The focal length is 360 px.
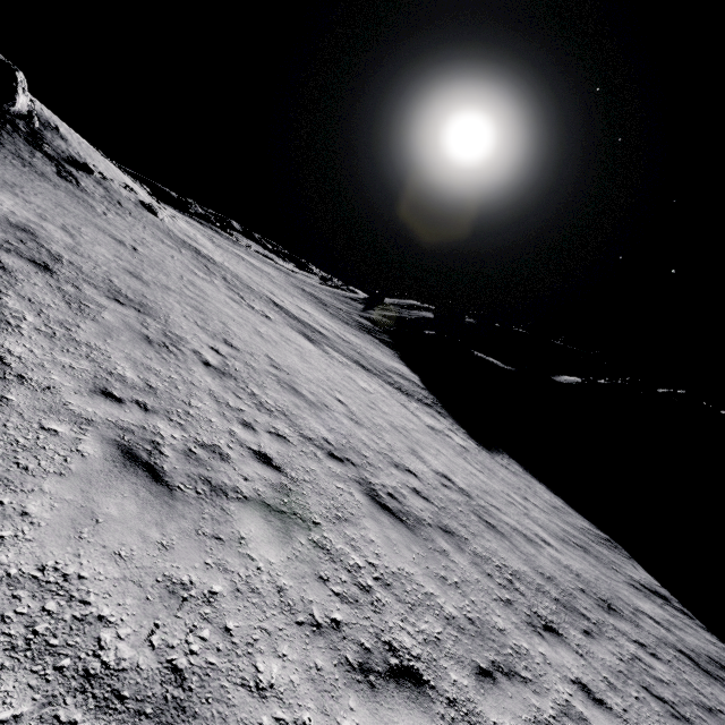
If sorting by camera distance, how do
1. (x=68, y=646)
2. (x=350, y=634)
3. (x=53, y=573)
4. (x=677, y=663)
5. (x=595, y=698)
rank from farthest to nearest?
(x=677, y=663), (x=595, y=698), (x=350, y=634), (x=53, y=573), (x=68, y=646)

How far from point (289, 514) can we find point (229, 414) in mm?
2355

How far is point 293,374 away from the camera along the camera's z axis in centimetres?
1109

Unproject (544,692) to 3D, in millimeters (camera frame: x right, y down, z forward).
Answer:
(2359, 4284, 4703)

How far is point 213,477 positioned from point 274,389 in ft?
14.4

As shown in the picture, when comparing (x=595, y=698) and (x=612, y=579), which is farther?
(x=612, y=579)

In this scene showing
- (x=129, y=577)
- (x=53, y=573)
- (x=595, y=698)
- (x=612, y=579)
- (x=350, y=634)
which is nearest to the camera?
(x=53, y=573)

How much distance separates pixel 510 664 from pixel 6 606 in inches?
216

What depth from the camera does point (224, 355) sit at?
898cm

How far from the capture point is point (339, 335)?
28.1 meters

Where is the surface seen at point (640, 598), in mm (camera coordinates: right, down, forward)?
(8493, 7213, 11070)

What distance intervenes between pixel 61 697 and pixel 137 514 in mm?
1512

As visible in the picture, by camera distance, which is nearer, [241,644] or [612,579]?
[241,644]

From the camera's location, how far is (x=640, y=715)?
555 cm

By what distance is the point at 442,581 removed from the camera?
18.5 ft

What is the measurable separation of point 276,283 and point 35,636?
3495 cm

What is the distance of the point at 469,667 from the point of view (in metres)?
4.31

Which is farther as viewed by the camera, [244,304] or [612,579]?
[244,304]

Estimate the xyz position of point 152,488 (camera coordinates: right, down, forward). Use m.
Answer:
(-2.24, 1.35, 3.87)

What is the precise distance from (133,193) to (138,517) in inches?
1090

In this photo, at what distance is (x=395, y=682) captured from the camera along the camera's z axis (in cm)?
353

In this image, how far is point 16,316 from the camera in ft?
17.1

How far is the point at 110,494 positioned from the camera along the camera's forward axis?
11.5ft
